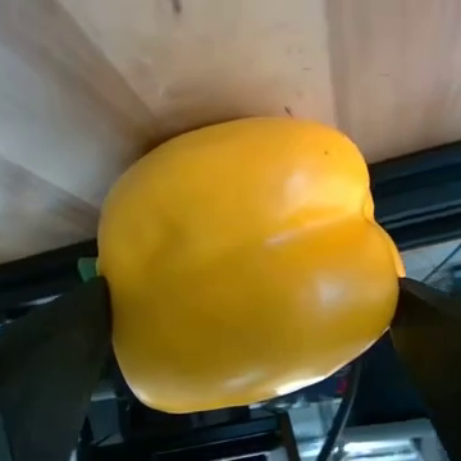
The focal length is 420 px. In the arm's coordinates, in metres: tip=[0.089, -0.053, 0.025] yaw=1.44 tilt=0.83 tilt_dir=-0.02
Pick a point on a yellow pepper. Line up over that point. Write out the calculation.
Yellow pepper: pixel (246, 261)
Where the gripper would land: (239, 155)
Gap right in the image ≈ -0.005 m
Gap up in the image ≈ 0.026 m (measured parallel to the ground, though from here the point appears below the landing spot)
Image right, in the arm's axes = (cos(yaw), sin(yaw)) = (cos(1.44), sin(1.44)) = (0.130, 0.991)
Image up, in the arm's axes = (-sin(yaw), cos(yaw)) = (-0.991, 0.130)
Move = gap right * image right + gap up * image up = -0.005 * (0.130, 0.991) + 0.026 * (-0.991, 0.130) = (-0.026, -0.002) m
New position = tip + move = (0.089, -0.053) + (-0.026, -0.002) = (0.063, -0.055) m
Length of the move = sqrt((-0.026)^2 + (-0.002)^2) = 0.026 m
Lined up already (within 0.02 m)? 0.026 >= 0.02, so no
